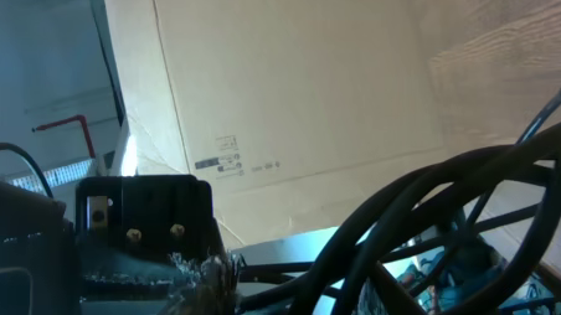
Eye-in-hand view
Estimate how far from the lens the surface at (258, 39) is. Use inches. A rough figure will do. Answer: 42 inches
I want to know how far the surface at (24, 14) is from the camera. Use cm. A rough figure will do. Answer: 348 centimetres
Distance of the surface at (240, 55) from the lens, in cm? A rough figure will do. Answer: 108 centimetres
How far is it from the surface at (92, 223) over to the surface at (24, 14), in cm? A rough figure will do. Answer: 409 centimetres
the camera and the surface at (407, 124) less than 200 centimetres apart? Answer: Yes
